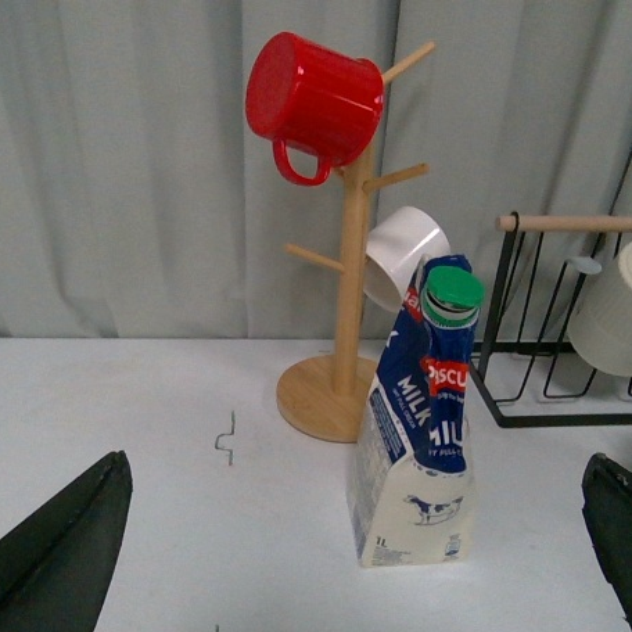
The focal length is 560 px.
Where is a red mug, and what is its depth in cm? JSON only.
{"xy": [313, 103], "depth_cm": 34.6}
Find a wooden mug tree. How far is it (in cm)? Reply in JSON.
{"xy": [322, 391], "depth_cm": 52.6}
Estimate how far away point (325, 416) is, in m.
0.498
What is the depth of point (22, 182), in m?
0.495
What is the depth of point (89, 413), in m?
0.516
